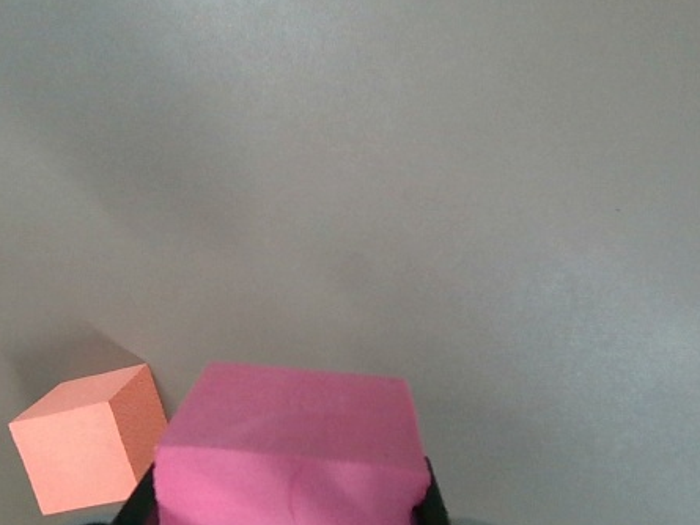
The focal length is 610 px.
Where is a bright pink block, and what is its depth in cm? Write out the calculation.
Position in the image: (291, 478)
Opposite edges: (159, 503), (412, 506)
Size in the image = sqrt((412 - 159)^2 + (506 - 503)^2) = 253 px
True size: about 5.3 cm
Depth = focal length * true size / size in the image = 610 * 5.3 / 253 = 12.8 cm
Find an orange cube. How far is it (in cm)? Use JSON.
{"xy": [85, 439], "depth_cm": 33.7}
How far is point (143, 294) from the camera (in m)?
0.380
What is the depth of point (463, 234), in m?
0.362
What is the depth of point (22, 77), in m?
0.352
